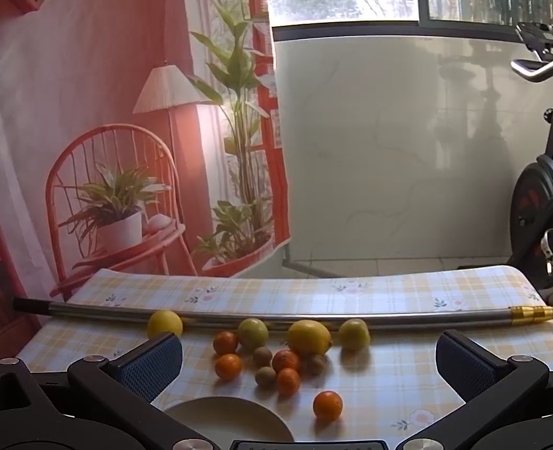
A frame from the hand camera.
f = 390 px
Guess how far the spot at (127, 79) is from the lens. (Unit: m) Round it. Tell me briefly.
Approximately 0.93 meters.
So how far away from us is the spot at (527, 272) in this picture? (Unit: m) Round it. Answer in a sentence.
It's 1.24 meters away.
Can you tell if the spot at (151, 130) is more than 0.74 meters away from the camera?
yes
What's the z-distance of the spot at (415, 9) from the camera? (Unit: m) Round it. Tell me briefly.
Estimated at 1.40 meters.
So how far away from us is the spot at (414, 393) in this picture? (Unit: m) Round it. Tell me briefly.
Roughly 0.45 meters from the viewpoint.
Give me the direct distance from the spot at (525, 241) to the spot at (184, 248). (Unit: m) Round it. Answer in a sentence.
The distance is about 1.20 meters.
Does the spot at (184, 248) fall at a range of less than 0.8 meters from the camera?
no
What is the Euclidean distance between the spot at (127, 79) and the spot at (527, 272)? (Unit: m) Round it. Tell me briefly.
Estimated: 1.47 meters.
